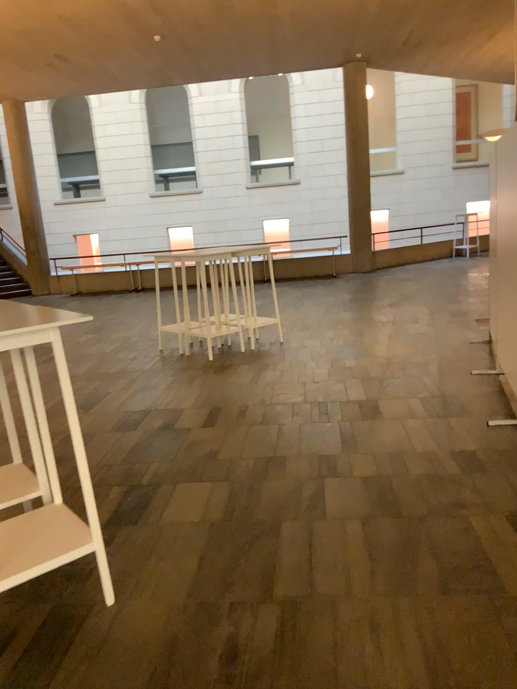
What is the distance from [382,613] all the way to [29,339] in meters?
1.63

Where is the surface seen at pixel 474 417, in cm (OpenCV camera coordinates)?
(151, 56, 397)

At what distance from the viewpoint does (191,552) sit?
2.63m

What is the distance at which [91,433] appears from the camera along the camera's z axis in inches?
168

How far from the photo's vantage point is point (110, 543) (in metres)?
2.74

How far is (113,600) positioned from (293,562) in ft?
2.51

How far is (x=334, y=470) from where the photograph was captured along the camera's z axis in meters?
3.35

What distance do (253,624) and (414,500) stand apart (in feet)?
3.85

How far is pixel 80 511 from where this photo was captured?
2736 mm

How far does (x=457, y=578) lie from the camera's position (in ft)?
7.52

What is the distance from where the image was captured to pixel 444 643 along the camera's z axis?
6.41 feet

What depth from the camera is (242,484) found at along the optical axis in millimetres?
3270

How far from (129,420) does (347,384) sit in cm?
186

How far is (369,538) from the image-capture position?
2625 mm

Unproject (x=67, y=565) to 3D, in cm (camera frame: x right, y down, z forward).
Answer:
(-87, 105, 263)

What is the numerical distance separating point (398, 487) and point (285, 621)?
1.19 metres

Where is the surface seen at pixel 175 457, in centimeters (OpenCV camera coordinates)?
(-54, 79, 373)

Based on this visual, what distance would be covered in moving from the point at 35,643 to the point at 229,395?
2.94m
